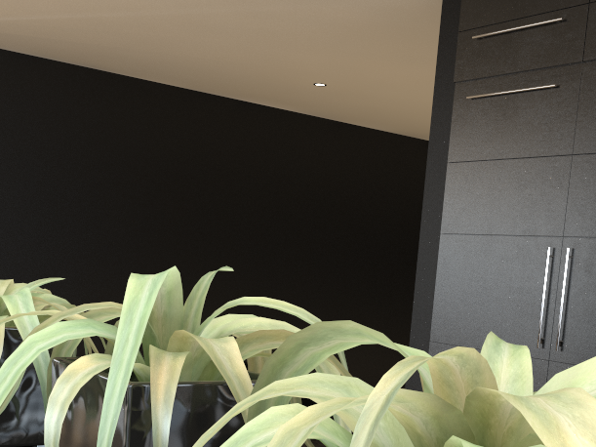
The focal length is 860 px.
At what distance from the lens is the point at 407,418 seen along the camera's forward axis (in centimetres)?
40

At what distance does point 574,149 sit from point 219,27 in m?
2.62

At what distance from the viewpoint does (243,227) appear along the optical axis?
789 cm

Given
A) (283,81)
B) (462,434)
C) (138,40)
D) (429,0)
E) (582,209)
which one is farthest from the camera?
(283,81)

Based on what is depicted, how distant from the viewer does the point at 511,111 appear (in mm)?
4000

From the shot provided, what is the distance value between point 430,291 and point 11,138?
3.78 meters

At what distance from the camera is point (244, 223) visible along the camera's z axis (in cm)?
789

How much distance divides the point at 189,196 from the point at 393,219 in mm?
2424

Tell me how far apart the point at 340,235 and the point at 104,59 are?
300cm

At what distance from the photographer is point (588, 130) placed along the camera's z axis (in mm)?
3669

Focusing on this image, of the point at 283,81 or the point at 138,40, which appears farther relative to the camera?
the point at 283,81

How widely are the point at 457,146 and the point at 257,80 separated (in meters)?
3.07

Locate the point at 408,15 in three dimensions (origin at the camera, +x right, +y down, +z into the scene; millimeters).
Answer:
(605, -1131, 4994)

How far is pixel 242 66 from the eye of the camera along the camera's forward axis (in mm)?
6574

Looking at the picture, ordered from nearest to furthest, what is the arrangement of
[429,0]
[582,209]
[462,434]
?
[462,434] < [582,209] < [429,0]

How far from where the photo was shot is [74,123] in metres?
6.92

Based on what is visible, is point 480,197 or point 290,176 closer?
point 480,197

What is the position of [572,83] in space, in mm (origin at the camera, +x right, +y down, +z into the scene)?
(1146, -575, 3765)

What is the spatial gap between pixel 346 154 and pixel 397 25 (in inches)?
135

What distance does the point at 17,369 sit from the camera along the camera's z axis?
669 millimetres

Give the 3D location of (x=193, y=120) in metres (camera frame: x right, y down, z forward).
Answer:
(-0.90, -0.87, 7.57)

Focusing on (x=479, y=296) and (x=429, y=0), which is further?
(x=429, y=0)

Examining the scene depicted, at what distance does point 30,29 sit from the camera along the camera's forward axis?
19.6ft
